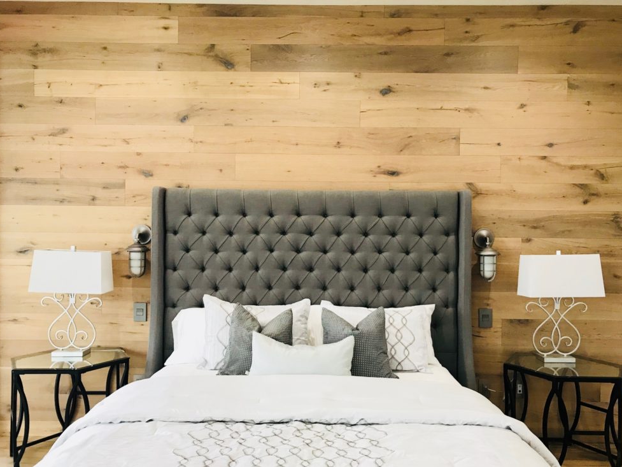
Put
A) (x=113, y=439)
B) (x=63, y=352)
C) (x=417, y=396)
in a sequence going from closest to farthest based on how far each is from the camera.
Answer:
(x=113, y=439)
(x=417, y=396)
(x=63, y=352)

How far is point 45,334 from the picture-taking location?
122 inches

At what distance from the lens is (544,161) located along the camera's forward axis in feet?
10.0

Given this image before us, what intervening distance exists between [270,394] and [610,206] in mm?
2319

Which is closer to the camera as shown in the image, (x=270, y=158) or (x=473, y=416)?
(x=473, y=416)

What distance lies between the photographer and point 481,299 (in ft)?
10.0

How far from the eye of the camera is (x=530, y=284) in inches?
109

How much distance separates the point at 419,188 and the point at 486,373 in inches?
45.8

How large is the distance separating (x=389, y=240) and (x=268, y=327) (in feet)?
2.92

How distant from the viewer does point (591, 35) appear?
3.06 m

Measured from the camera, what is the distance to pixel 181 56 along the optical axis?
10.1 feet

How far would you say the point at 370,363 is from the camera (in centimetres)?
245

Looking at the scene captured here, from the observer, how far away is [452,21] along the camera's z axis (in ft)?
10.0

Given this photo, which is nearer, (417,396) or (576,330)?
(417,396)

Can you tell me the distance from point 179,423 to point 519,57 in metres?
2.71

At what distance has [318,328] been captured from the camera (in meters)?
2.73

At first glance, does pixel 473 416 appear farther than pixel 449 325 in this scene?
No

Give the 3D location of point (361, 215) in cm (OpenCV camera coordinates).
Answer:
(29, -10, 296)

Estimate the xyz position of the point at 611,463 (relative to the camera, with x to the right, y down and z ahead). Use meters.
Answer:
(1.57, 1.20, 2.70)

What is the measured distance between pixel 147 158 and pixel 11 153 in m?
0.82

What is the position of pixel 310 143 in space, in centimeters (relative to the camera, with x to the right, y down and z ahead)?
(0, -54, 308)

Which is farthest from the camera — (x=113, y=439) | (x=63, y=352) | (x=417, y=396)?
(x=63, y=352)

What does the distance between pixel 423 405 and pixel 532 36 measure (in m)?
2.30
